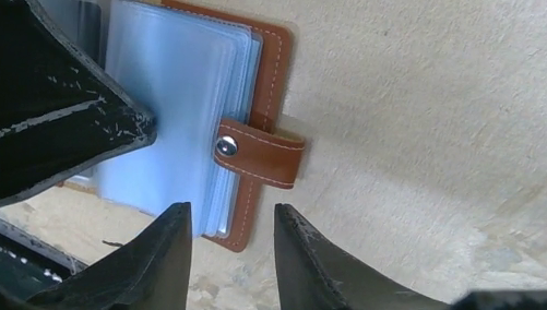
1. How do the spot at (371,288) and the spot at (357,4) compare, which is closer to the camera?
The spot at (371,288)
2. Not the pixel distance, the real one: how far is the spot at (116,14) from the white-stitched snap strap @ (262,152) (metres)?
0.084 meters
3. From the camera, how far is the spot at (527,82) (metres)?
0.163 meters
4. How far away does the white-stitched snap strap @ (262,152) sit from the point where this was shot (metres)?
0.188 meters
